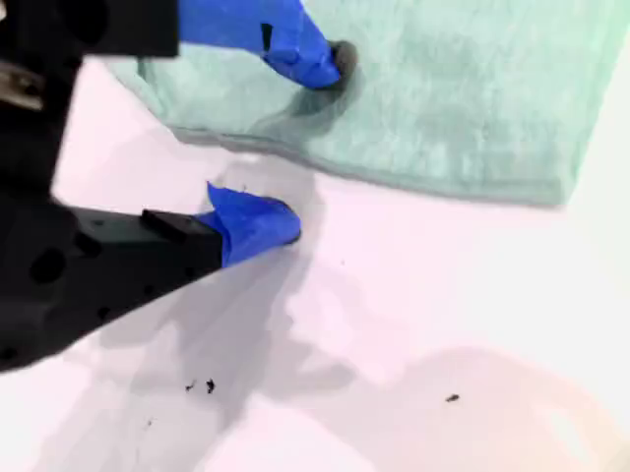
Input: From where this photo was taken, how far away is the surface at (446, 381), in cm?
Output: I'd say 11.9 cm.
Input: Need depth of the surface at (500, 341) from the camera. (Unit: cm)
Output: About 11.7 cm.
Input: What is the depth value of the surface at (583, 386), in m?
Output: The depth is 0.108 m.
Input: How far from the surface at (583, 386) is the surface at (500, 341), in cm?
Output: Somewhere around 2.1 cm.
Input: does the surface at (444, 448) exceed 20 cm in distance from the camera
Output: No.
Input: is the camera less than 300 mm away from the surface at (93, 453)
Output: Yes.
